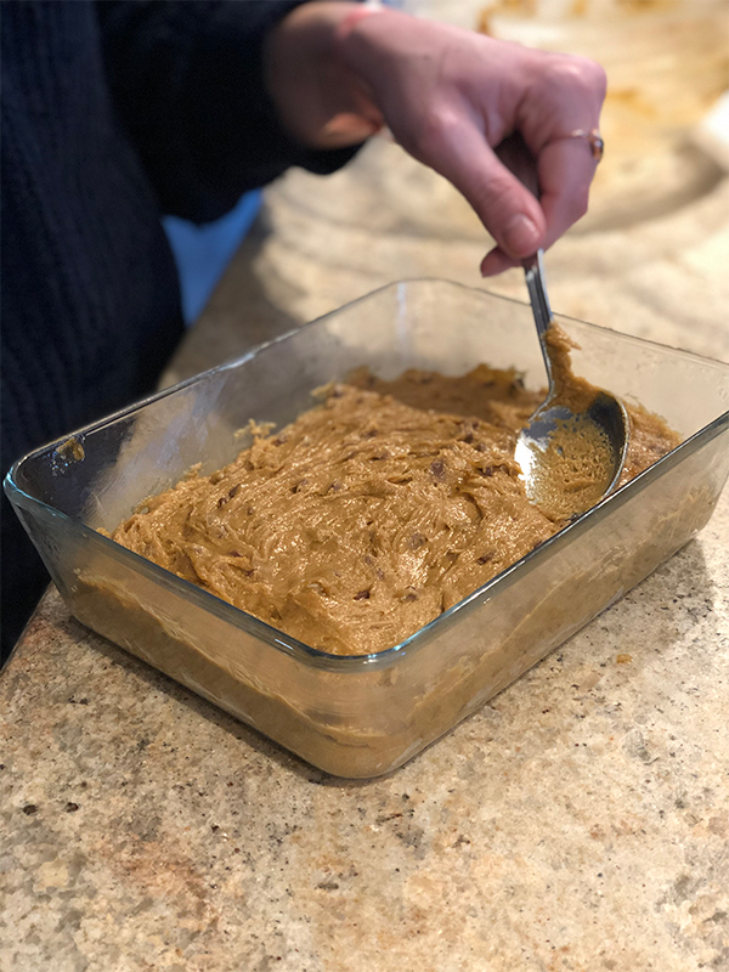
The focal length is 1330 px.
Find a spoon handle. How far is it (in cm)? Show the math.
Location: (538, 301)
Edge pixels: (532, 254), (551, 386)
Size in the image = √((551 − 532)² + (386 − 254)²) = 133 px
Actual size ≈ 5.7 cm
Distance from the camera = focal length × actual size / size in the image = 1330 × 5.7 / 133 = 57.0 cm
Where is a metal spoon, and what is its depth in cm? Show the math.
Location: (554, 412)
Edge pixels: (514, 135), (583, 510)
Size in the image = √((583 − 514)² + (510 − 135)²) = 381 px
Actual size ≈ 15.3 cm
Distance from the camera = focal length × actual size / size in the image = 1330 × 15.3 / 381 = 53.4 cm
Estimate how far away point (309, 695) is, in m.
0.436
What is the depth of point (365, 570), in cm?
47.9
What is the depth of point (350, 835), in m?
0.445
